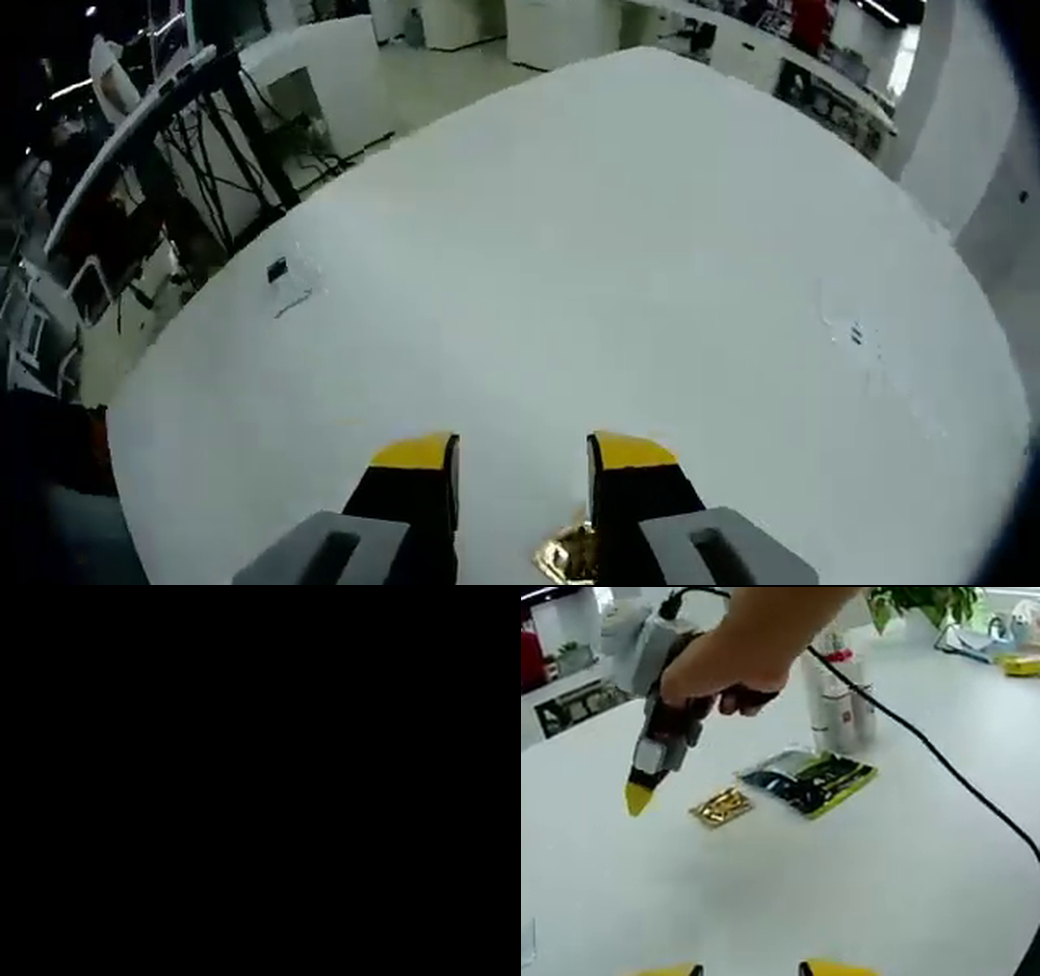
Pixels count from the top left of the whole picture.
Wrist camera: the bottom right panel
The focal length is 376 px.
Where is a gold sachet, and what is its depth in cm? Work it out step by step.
Location: (724, 807)
Endpoints: (701, 821), (745, 795)
Size in the image = √((745 - 701)² + (821 - 795)²) = 51 px
Physical size ≈ 6.3 cm
Distance from the camera = focal length × physical size / size in the image = 376 × 6.3 / 51 = 46.4 cm
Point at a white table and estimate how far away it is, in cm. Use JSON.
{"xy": [694, 895], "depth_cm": 31.9}
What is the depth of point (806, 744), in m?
0.542
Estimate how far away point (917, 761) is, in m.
0.432
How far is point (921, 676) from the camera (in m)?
0.740
